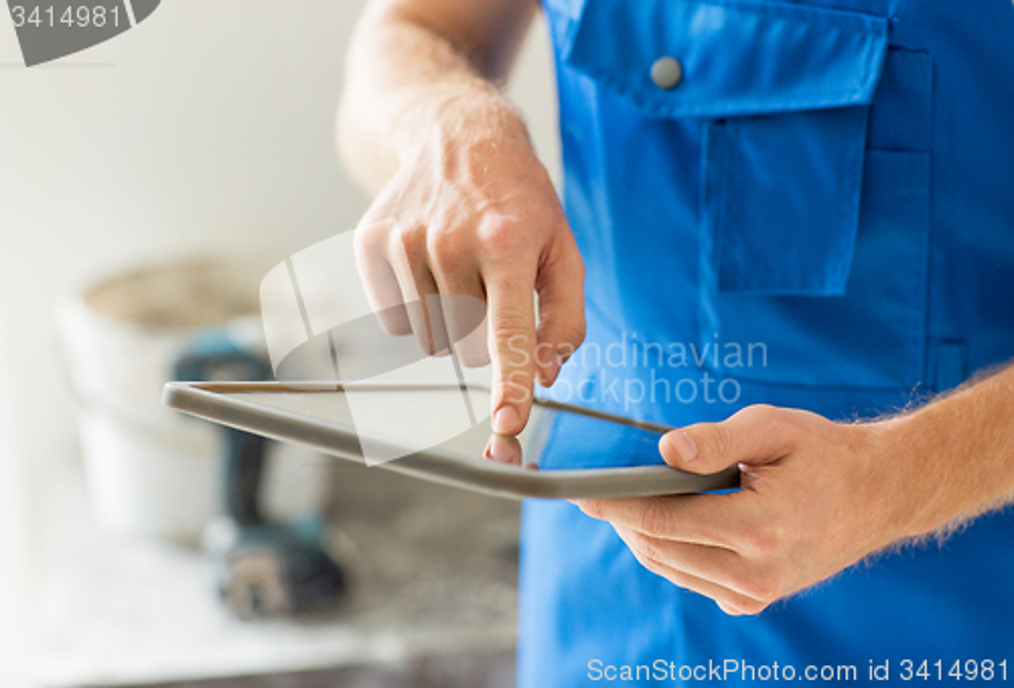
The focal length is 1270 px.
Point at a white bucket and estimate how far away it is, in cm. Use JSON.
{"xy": [134, 417], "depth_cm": 121.4}
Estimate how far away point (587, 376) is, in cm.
71.4
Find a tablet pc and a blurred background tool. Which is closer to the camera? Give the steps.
Tablet pc: pixel (443, 439), depth ≈ 53.0 cm
Blurred background tool: pixel (244, 524), depth ≈ 122.0 cm
Comparison: 53.0 < 122.0
Closer: tablet pc
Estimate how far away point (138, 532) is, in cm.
127.5
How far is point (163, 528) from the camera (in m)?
1.268
